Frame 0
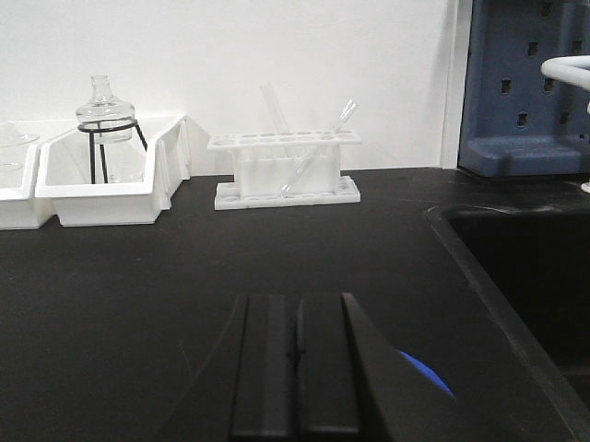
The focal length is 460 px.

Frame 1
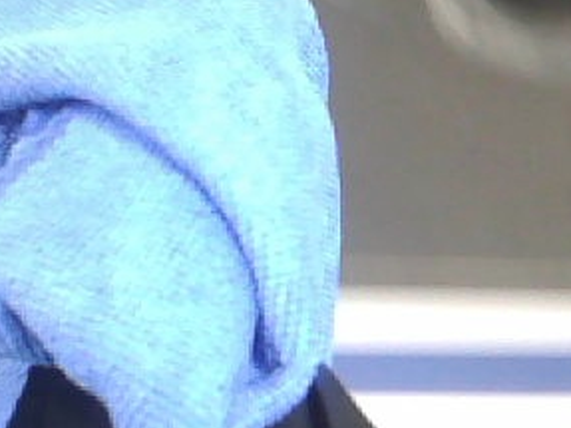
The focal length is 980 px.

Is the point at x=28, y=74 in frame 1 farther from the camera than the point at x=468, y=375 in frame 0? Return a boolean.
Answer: False
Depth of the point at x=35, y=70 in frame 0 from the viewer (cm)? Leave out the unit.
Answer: 76.8
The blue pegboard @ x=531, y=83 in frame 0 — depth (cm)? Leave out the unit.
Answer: 76.2
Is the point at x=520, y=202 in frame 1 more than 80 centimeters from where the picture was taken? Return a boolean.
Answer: False
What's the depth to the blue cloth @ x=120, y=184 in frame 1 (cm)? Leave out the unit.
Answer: 10.1
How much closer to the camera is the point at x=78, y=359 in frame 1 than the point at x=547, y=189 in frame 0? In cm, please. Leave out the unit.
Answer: 61.4
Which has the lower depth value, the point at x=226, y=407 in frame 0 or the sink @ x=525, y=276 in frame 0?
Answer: point at x=226, y=407 in frame 0
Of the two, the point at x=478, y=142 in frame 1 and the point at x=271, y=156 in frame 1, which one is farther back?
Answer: point at x=478, y=142 in frame 1
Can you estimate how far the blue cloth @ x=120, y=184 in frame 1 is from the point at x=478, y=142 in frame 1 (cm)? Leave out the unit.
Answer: 35.7
